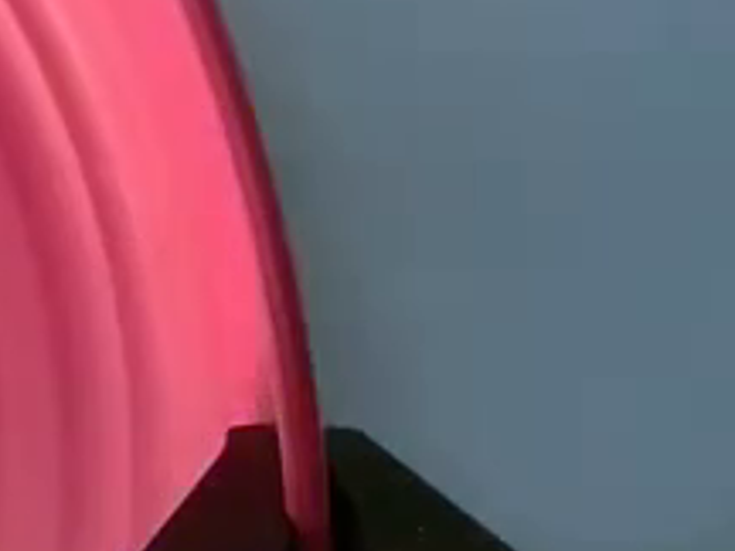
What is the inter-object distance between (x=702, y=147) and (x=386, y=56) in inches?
4.24

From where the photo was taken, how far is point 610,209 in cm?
36.2

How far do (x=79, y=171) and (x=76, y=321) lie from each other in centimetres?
1.8

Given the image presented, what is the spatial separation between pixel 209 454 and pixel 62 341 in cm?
2.3

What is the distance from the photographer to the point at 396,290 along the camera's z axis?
0.383 m

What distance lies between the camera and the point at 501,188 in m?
0.373

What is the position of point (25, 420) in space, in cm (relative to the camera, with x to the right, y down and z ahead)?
(-4.1, 1.7, 12.8)

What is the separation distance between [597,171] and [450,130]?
0.050 metres

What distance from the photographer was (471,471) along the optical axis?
1.217 ft

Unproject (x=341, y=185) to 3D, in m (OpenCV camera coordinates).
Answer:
(-0.010, -0.032, 0.391)

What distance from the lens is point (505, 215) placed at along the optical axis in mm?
373

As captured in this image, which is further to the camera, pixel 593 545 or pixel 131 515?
pixel 593 545

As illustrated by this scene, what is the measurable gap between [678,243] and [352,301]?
10.7 cm

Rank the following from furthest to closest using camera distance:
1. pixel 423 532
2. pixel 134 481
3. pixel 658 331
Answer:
pixel 658 331 → pixel 134 481 → pixel 423 532

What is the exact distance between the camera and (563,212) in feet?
1.203

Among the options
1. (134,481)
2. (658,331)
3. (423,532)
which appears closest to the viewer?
(423,532)

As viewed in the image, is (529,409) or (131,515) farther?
(529,409)

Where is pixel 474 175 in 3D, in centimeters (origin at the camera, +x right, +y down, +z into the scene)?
(3.4, -3.3, 37.6)

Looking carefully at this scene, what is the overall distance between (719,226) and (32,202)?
27.1cm

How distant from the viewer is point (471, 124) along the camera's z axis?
0.377 metres

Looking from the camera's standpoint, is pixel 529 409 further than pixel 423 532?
Yes

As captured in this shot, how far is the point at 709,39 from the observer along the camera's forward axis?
1.166 feet

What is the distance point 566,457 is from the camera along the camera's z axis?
1.188 ft
